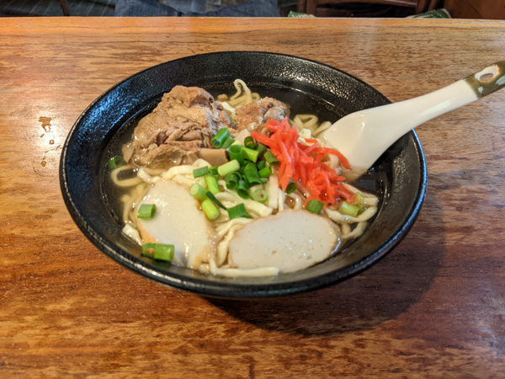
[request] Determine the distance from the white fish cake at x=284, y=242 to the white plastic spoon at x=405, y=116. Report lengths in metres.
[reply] roughly 0.105 m
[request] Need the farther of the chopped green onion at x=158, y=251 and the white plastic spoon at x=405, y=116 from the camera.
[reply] The white plastic spoon is farther.
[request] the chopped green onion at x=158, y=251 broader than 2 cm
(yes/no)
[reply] no
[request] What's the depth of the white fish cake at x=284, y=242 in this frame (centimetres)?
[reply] Around 27.1 cm.
